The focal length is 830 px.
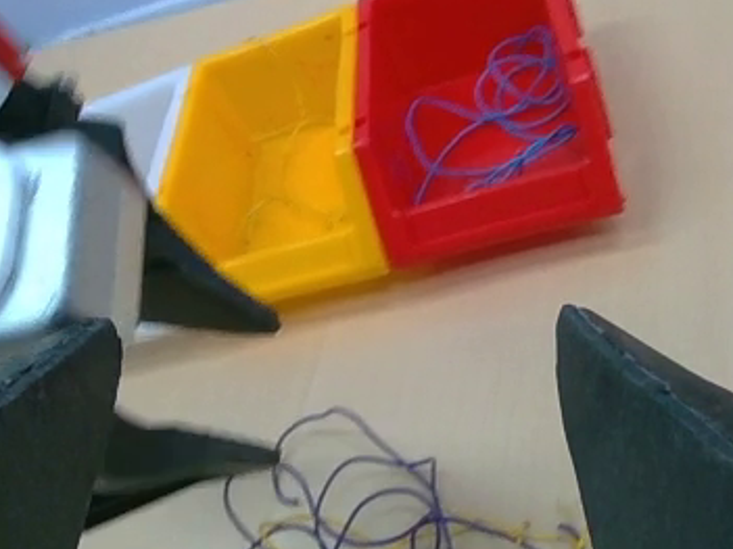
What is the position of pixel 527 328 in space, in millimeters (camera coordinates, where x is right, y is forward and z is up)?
(78, 401, -26)

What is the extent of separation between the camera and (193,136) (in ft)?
1.619

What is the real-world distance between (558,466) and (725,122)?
20.4 centimetres

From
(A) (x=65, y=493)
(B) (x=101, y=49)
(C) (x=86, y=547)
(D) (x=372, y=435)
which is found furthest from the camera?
(B) (x=101, y=49)

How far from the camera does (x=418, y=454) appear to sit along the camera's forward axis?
38.5 cm

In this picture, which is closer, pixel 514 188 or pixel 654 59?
pixel 514 188

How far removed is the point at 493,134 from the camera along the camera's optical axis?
0.486 m

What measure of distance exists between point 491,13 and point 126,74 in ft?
1.336

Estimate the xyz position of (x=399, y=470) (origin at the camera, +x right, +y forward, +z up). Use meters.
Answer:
(0.015, 0.384, -0.089)

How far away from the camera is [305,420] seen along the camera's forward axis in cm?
42.4

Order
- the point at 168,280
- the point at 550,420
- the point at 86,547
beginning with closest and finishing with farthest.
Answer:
1. the point at 168,280
2. the point at 550,420
3. the point at 86,547

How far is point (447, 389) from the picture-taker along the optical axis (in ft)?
1.312

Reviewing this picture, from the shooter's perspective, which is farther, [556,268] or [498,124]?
[498,124]

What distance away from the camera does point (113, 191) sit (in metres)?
0.163

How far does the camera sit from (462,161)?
0.482 m

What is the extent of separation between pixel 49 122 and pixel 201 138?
35.6cm

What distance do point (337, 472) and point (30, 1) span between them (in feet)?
2.338

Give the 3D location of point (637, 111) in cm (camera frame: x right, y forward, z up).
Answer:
(15.1, 45.4, 9.1)

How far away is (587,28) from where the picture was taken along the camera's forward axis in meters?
0.518

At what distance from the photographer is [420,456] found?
1.260 feet

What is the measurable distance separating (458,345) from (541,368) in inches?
1.81

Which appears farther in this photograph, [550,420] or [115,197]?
[550,420]

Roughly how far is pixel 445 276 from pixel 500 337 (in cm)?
5.3
